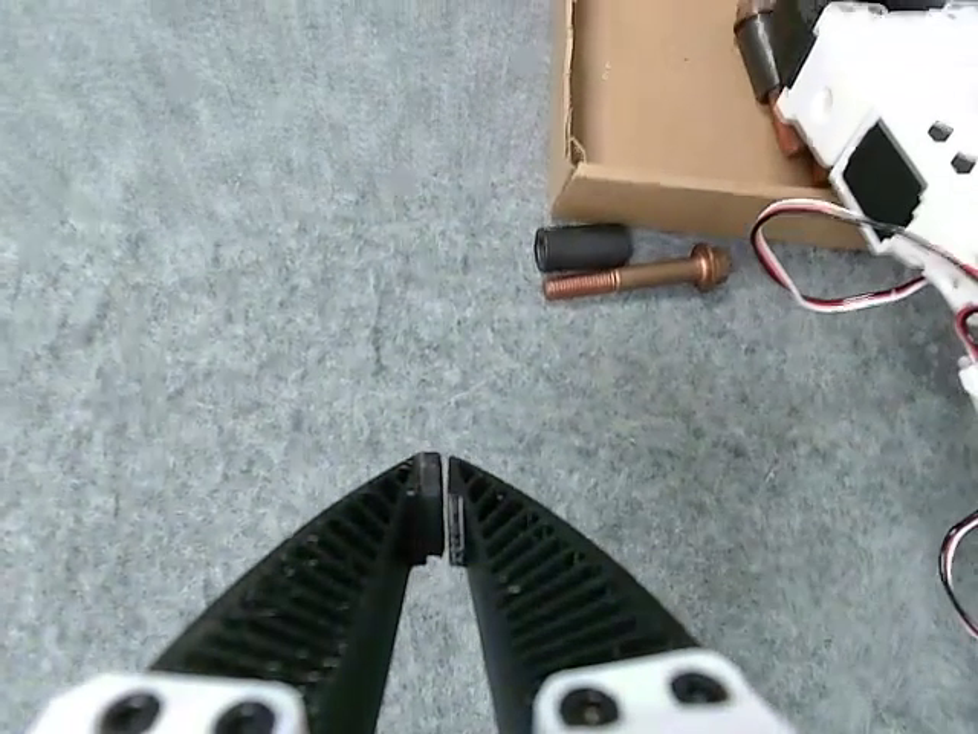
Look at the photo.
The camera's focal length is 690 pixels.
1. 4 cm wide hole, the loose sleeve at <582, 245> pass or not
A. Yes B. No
A
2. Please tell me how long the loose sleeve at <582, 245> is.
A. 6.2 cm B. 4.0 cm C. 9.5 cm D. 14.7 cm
B
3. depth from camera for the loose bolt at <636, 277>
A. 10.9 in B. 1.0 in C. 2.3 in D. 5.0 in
A
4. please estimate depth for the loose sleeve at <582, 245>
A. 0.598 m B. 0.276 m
B
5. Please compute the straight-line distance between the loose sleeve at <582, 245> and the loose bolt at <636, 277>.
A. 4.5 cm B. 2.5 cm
B
